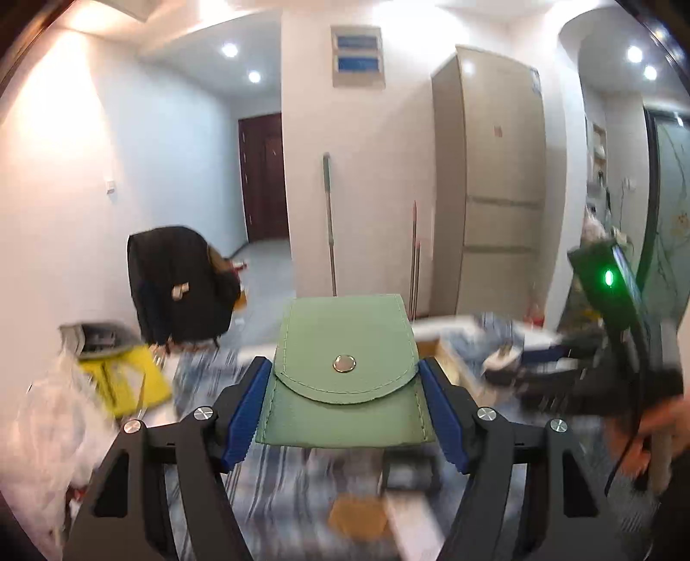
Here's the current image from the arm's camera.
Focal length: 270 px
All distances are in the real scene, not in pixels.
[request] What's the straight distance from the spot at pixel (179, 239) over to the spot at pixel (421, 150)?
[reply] About 1.51 meters
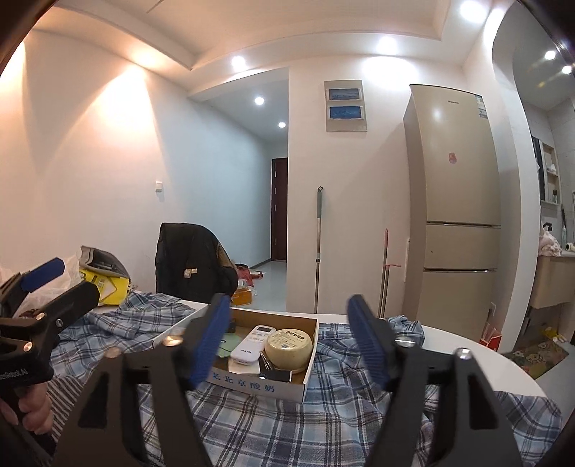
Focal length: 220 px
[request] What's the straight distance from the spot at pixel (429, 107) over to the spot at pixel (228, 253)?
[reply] About 3.00 meters
